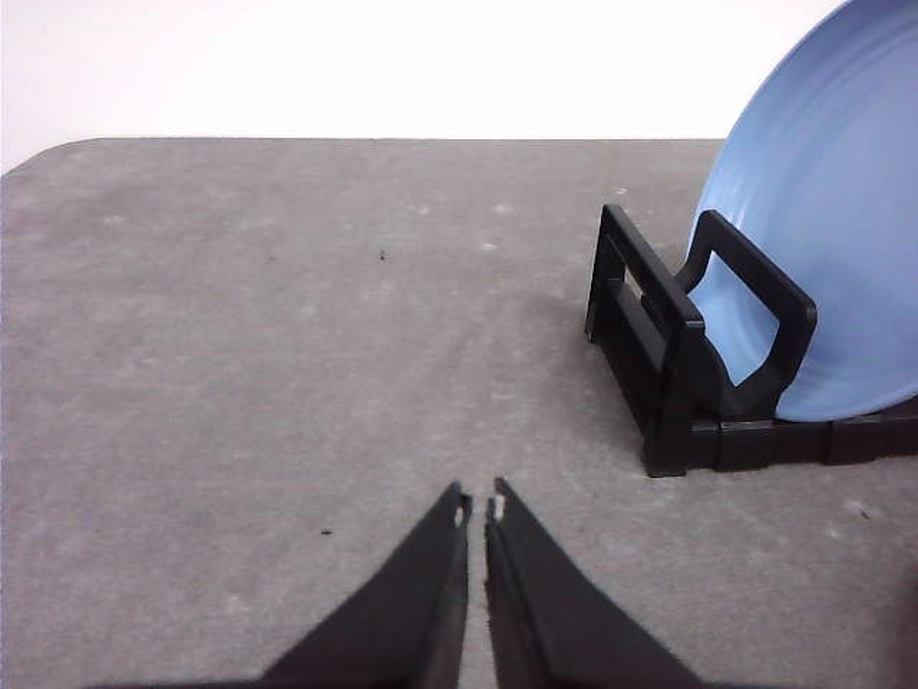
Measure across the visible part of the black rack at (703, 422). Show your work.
True span ≈ 10.5 cm
Edges: (742, 236), (758, 467)
Span in pixels = √((758 - 742)² + (467 - 236)²) = 232 px
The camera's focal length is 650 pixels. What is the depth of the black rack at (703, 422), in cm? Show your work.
Depth = focal length × true span / span in pixels = 650 × 10.5 / 232 = 29.4 cm
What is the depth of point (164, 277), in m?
0.43
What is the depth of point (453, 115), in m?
0.69
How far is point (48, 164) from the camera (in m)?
0.61
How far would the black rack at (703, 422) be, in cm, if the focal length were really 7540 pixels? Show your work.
Depth = focal length × true span / span in pixels = 7540 × 10.5 / 232 = 341.2 cm
